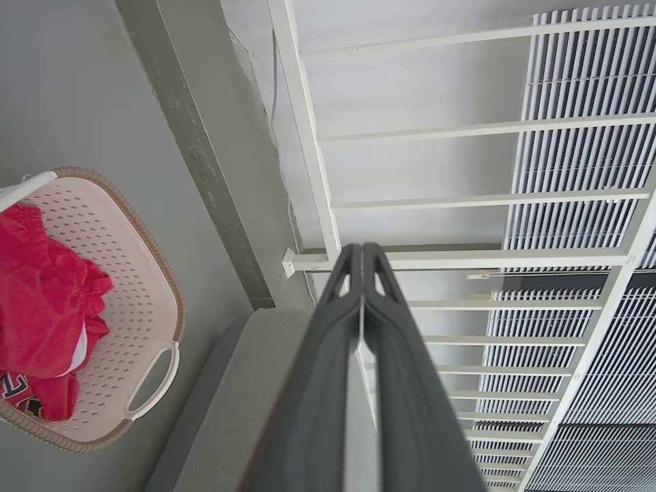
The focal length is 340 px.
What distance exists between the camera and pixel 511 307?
1075mm

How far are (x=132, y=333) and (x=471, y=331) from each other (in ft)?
3.714

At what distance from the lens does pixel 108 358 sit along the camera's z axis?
0.478 meters

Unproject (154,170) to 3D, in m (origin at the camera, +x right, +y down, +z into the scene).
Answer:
(-0.331, -0.145, 0.647)

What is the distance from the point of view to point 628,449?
1.430 metres

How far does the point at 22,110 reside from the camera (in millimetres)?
425

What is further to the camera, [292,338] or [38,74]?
[292,338]

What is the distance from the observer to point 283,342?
2.300 feet

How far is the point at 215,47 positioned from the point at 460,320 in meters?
1.142

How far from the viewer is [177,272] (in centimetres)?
69.9

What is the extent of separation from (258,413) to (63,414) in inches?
11.07

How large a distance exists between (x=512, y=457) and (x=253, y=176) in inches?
67.25

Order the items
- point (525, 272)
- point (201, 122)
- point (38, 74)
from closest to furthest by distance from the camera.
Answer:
point (38, 74) < point (201, 122) < point (525, 272)

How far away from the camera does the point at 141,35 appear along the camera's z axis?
58.4 centimetres

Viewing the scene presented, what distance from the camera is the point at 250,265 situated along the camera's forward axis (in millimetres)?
901

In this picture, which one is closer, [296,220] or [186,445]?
[186,445]

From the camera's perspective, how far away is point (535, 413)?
1.354m

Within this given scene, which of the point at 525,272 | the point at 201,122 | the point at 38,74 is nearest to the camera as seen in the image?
the point at 38,74

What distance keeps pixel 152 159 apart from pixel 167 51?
0.197m

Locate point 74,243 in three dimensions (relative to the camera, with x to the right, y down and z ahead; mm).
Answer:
(-340, -3, 458)

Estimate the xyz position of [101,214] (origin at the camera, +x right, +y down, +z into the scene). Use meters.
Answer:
(-0.282, -0.039, 0.425)

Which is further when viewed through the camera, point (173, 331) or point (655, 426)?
point (655, 426)

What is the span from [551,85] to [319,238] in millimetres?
805
